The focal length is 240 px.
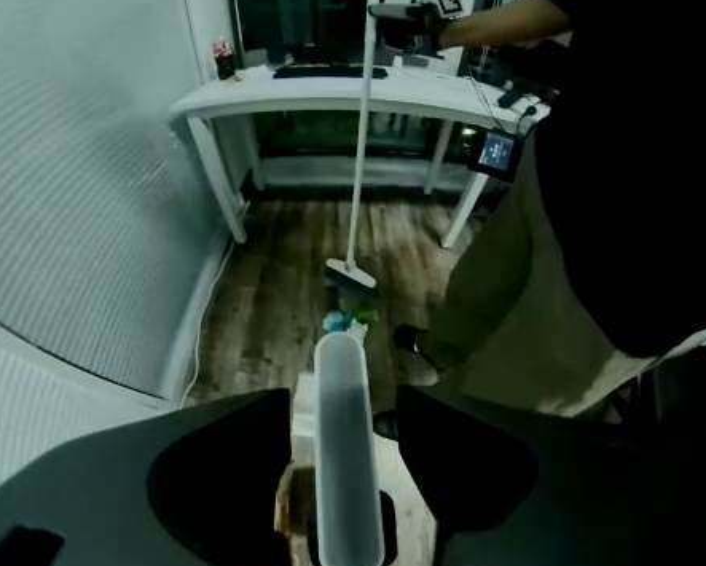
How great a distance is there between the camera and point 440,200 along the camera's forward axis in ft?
4.82

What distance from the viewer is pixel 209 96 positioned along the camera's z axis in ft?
2.00

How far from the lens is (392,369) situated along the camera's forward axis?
88.0 centimetres

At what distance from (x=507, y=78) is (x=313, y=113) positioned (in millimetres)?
1162

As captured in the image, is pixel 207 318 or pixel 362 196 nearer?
pixel 207 318

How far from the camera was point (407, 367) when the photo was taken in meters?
0.88

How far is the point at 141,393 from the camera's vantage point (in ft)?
1.81

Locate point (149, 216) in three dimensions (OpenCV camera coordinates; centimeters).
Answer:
(-64.7, -21.3, 60.8)

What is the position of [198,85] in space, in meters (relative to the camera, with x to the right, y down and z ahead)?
(-0.645, -0.834, 0.725)

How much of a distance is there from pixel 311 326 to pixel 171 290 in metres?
0.56

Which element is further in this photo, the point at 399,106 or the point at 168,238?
the point at 168,238

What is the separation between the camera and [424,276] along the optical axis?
3.688ft

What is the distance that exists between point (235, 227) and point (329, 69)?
79.1cm

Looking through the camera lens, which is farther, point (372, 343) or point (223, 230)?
point (223, 230)

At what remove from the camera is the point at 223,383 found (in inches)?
31.04

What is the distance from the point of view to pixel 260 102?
0.61m

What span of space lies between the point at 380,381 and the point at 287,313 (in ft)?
1.51
